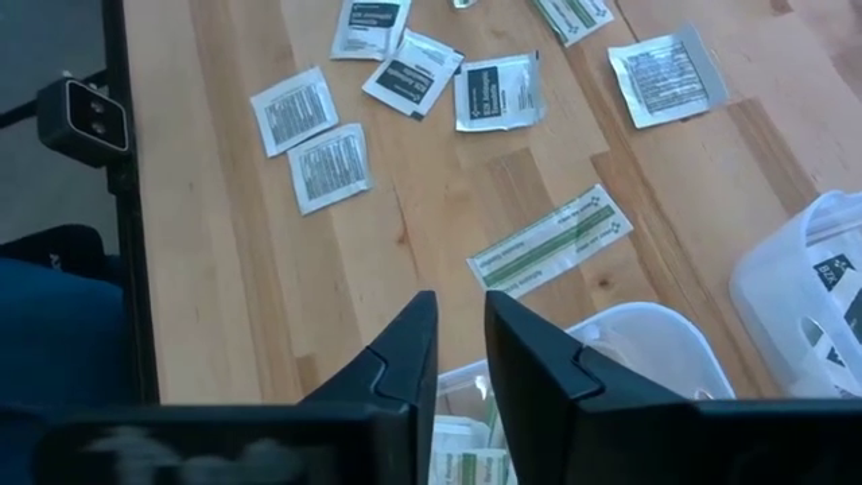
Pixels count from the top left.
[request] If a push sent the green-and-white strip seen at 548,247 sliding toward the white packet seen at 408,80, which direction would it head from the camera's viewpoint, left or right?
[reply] left
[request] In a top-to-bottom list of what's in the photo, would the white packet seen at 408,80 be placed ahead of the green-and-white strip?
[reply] yes
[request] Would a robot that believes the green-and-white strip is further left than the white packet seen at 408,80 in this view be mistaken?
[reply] yes
